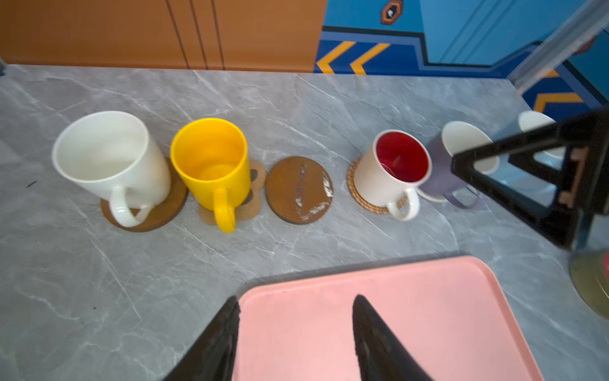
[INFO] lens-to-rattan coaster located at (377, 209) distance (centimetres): 35
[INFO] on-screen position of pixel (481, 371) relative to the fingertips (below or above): below
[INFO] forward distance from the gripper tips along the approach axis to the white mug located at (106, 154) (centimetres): 19
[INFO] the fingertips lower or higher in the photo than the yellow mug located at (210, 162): lower
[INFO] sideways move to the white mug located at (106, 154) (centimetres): left: 22
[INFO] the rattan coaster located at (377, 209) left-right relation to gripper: right
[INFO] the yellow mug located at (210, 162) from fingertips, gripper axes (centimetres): left: 12, down: 2, forward: 24
